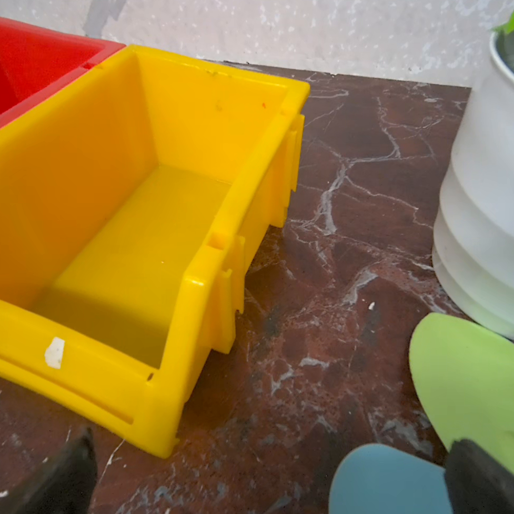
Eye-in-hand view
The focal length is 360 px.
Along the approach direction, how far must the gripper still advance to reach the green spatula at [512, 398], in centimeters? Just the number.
5.8
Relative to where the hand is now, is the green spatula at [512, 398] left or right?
right
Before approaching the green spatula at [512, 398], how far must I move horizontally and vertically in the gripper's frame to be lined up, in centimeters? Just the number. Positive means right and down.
11.9, 4.7
